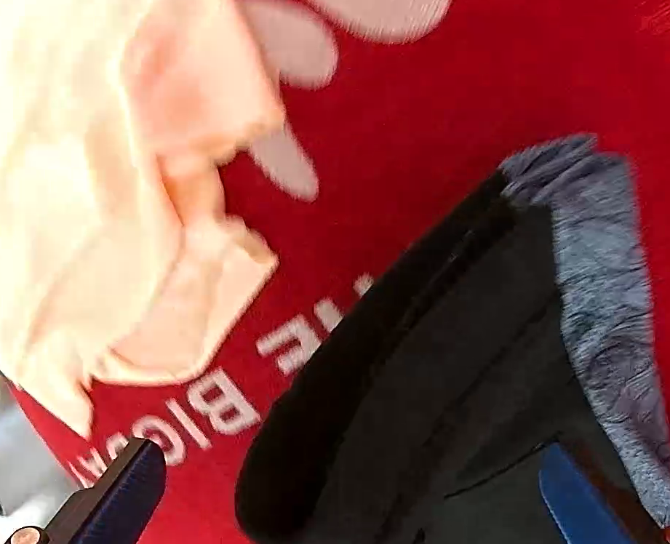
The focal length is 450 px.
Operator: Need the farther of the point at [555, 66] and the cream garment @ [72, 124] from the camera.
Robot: cream garment @ [72, 124]
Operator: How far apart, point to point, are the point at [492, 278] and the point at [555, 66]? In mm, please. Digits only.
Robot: 103
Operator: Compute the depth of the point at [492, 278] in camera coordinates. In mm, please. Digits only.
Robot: 166
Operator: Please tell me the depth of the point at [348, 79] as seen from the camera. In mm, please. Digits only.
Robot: 192
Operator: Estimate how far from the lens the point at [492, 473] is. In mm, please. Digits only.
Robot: 202
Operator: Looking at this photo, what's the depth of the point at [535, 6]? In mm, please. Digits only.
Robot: 162
